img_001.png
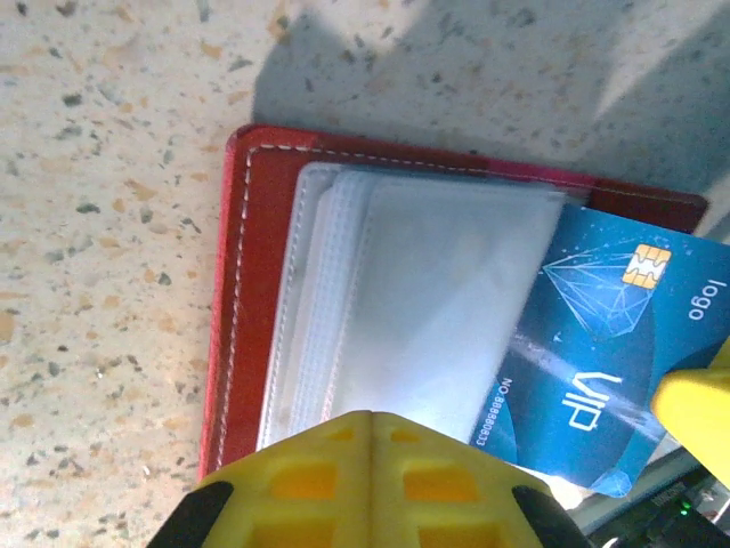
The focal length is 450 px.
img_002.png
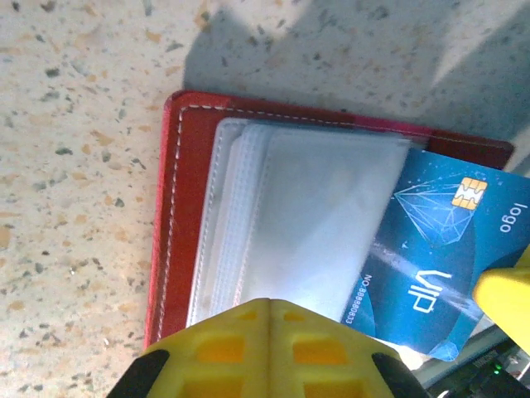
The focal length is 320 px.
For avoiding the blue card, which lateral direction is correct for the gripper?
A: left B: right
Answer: A: left
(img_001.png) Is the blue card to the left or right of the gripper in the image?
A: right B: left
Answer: A: right
